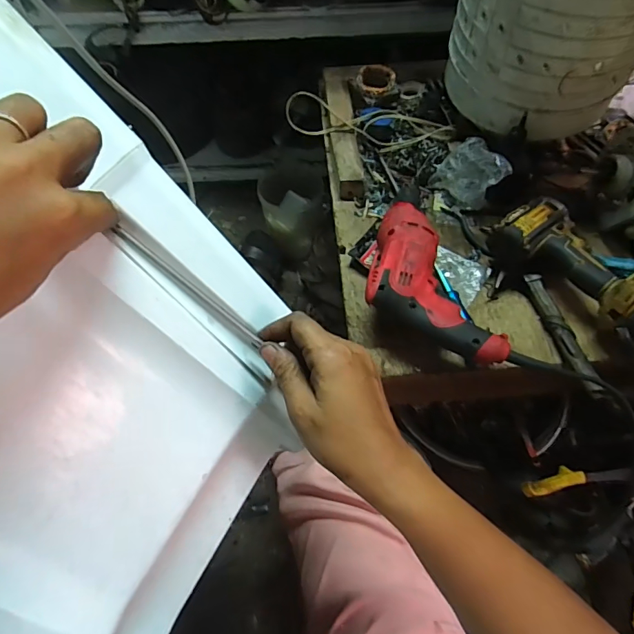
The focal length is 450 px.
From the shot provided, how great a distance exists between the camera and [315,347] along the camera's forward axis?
11.54 inches

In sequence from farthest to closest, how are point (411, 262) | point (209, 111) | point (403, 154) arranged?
point (209, 111) → point (403, 154) → point (411, 262)

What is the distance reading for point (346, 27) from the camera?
0.813m

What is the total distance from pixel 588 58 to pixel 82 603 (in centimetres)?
70.4

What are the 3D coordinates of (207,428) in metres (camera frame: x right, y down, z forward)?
(-0.078, 0.080, 0.320)

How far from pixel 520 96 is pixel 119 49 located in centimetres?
70.6

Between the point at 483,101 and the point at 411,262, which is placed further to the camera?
the point at 483,101

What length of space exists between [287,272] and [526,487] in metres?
0.660

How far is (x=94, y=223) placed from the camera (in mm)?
221

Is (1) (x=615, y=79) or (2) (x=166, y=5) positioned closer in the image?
(1) (x=615, y=79)

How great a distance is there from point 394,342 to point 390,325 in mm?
24

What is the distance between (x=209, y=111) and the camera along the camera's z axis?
1119 mm

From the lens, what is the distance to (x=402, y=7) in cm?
79.9

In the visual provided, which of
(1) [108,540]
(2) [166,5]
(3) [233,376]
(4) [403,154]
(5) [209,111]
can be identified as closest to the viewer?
(1) [108,540]

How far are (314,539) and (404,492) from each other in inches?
13.39

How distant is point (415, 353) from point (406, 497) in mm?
314

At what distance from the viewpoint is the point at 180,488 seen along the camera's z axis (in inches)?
12.09

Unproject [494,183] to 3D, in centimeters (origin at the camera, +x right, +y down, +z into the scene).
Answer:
(24.7, -18.6, 62.7)

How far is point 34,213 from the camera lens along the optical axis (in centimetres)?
19.2

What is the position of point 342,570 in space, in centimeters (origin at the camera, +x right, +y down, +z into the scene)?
(2.9, 29.4, 52.2)

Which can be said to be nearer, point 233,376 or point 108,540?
point 108,540

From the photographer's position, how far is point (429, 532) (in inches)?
10.92

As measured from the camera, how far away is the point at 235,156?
3.832 feet
